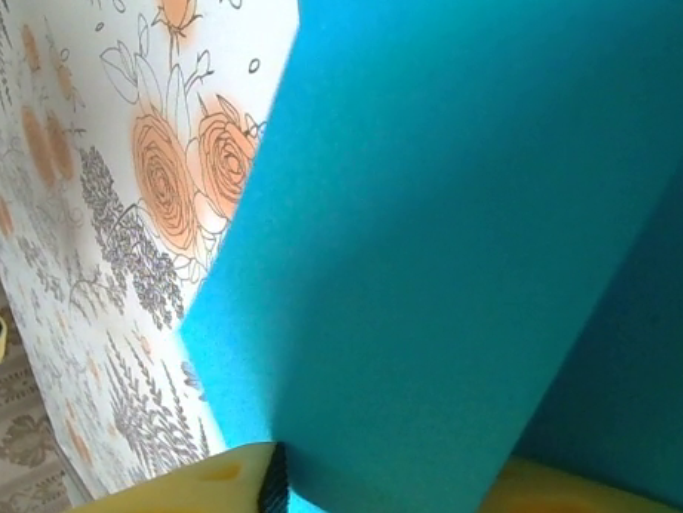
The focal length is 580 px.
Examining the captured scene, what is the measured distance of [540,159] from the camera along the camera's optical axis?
55mm

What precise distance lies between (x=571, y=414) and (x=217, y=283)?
0.204 ft

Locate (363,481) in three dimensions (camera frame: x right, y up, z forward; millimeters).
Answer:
(3, -31, 81)

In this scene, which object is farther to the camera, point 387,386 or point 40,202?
point 40,202

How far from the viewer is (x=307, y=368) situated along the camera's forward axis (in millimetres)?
86

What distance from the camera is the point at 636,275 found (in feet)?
0.202

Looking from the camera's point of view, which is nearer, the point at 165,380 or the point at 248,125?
the point at 248,125

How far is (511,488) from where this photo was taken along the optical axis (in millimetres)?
73

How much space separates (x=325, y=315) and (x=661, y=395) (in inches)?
1.67

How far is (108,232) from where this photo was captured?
0.726 ft

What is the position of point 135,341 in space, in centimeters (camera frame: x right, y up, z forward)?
(-8.5, -3.5, 24.1)

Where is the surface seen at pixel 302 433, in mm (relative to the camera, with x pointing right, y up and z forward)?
(-6, -27, 90)

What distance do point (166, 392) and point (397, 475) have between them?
0.172m

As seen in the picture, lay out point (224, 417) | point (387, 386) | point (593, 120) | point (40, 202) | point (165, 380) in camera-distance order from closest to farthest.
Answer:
point (593, 120) < point (387, 386) < point (224, 417) < point (165, 380) < point (40, 202)

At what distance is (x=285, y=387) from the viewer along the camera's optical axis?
0.092 m

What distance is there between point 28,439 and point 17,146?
508 millimetres

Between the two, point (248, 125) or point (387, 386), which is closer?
point (387, 386)

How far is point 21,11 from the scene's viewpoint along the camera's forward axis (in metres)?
0.224

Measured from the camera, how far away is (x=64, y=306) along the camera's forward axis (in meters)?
0.349

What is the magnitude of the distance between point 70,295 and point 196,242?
0.201 meters

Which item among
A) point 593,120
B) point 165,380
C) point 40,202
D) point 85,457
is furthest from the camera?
point 85,457

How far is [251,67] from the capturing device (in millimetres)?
110
